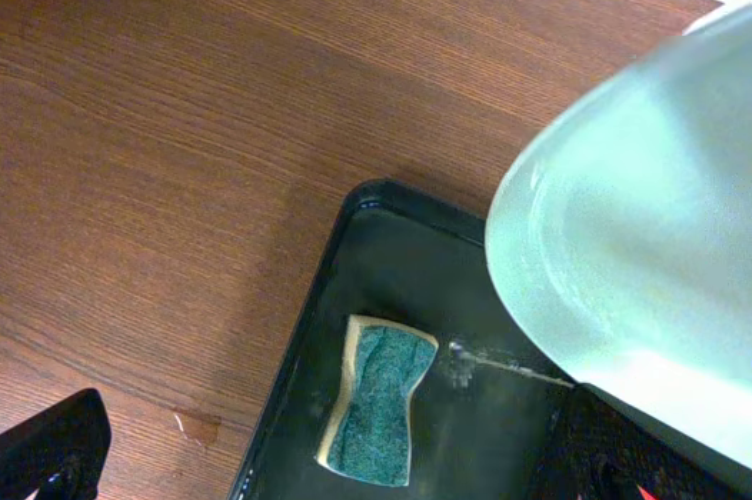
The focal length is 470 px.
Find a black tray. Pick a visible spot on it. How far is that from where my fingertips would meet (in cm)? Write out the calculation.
Where the fingertips would meet: at (335, 412), depth ≈ 9.5 cm
Black tray: at (403, 273), depth ≈ 31.3 cm
Forward = object depth − fingertip depth = 31.3 − 9.5 = 21.8 cm
Right of the fingertips ≈ 4.4 cm
Down from the fingertips ≈ -1.7 cm
Distance = √(forward² + right² + down²) = √(21.8² + 4.4² + (-1.7)²) = 22.3 cm
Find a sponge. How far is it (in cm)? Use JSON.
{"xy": [388, 355], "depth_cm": 27.8}
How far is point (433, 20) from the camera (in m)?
0.343
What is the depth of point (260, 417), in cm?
27.9
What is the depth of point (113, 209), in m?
0.309
